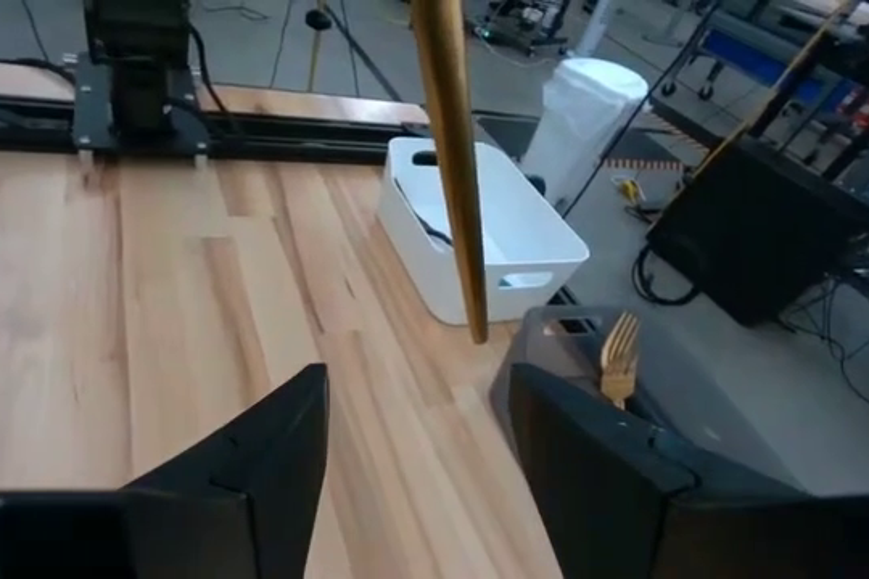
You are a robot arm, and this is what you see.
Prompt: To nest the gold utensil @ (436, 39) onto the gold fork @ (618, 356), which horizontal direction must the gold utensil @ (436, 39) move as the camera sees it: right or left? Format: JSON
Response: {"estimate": "right"}

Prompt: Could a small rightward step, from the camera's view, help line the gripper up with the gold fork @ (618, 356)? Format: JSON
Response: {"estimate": "yes"}

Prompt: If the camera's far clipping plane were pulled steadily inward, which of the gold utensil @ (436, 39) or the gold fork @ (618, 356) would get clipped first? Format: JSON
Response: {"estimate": "the gold fork"}

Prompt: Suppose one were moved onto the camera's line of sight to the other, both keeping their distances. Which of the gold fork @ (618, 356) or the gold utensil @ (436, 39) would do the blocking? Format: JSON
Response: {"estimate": "the gold utensil"}

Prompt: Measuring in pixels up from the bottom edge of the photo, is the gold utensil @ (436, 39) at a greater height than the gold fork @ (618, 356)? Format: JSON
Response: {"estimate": "yes"}

